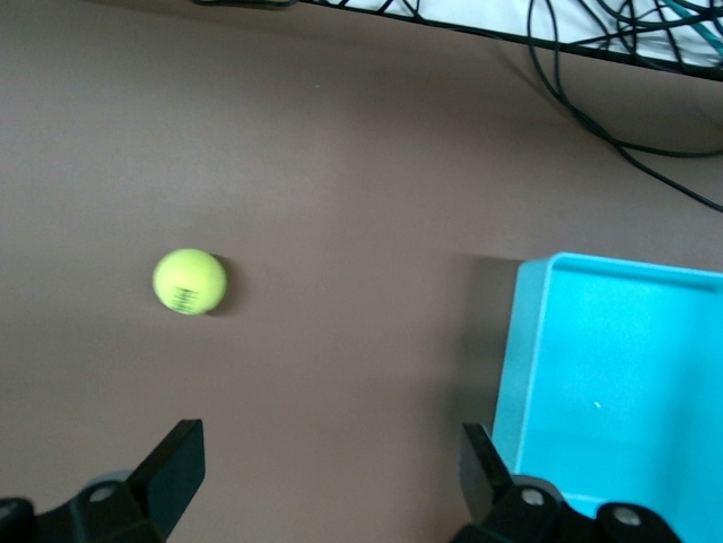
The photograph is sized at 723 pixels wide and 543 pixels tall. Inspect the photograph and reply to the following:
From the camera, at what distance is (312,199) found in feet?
1.561

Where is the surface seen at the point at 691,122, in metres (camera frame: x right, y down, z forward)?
(0.356, -0.163, 0.470)

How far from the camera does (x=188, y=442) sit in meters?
0.136

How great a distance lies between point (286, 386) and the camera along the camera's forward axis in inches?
19.20

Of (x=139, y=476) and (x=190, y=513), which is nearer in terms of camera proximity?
(x=139, y=476)

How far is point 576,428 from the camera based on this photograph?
19.25 inches

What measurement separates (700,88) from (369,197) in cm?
37.6

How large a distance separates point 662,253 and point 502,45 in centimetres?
28.8

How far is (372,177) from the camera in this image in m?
0.474

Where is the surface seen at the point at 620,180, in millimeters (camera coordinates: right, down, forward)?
(280, -101, 474)

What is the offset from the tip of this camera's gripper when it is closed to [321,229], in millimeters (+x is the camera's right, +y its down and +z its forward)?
(-36, -108, 314)

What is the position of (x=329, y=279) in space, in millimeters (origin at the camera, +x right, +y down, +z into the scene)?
(-38, 7, 481)

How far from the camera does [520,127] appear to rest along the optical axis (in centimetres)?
47.1

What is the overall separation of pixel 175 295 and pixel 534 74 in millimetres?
441

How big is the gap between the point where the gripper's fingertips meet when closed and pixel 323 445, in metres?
0.355

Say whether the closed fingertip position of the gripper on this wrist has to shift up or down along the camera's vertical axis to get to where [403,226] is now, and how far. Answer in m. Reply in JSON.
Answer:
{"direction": "up", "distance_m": 0.110}

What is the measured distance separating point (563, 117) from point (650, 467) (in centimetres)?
40.5

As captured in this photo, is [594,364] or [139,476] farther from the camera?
[594,364]

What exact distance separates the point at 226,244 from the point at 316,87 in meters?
0.196

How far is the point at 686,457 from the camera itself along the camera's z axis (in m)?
0.488

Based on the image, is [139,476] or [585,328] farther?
[585,328]

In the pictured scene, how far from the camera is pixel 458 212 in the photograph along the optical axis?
476 mm

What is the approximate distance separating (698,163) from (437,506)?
1.567 ft

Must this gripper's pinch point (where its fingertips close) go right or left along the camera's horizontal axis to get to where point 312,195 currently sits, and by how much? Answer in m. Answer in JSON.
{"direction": "left", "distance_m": 0.046}

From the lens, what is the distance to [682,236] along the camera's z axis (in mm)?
477
